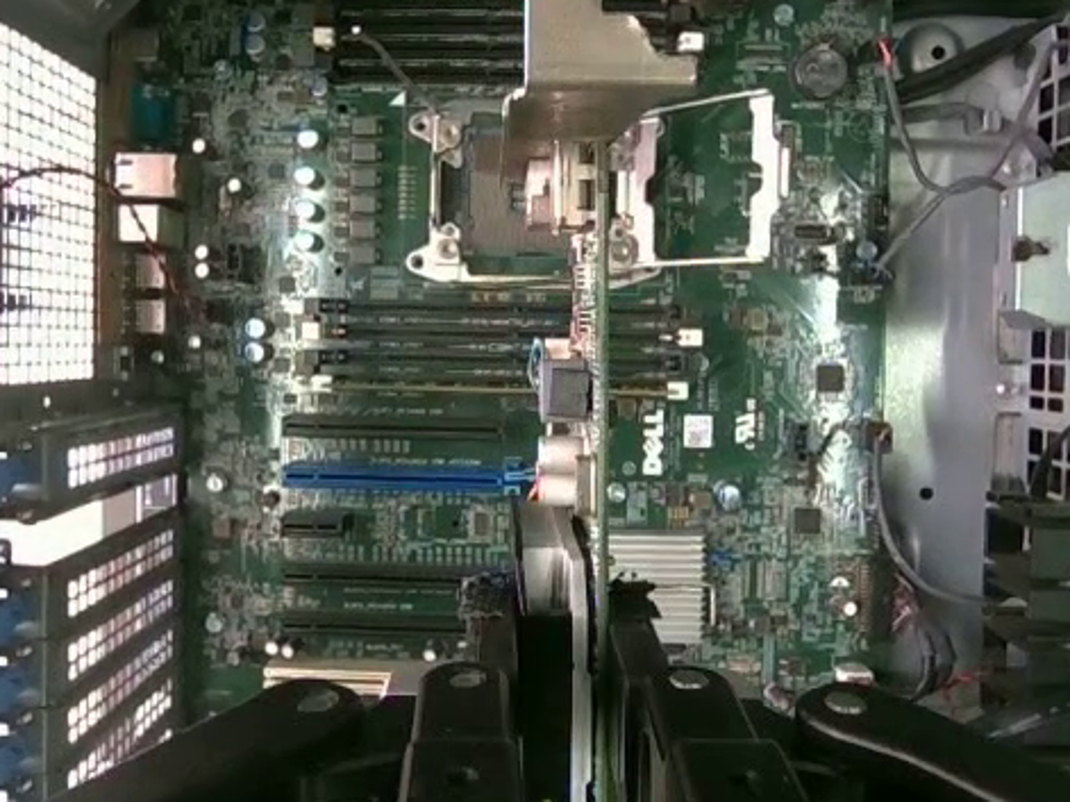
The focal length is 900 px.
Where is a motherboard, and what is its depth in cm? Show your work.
Position in the image: (385, 330)
Edge pixels: (161, 345), (881, 334)
Size in pixels = √((881 - 161)² + (345 - 334)²) = 720 px
Real size ≈ 29.2 cm
Distance from the camera = focal length · real size / size in pixels = 900 · 29.2 / 720 = 36.5 cm
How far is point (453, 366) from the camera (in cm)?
36.3
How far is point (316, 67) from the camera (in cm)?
36.0
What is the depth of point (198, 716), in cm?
37.2
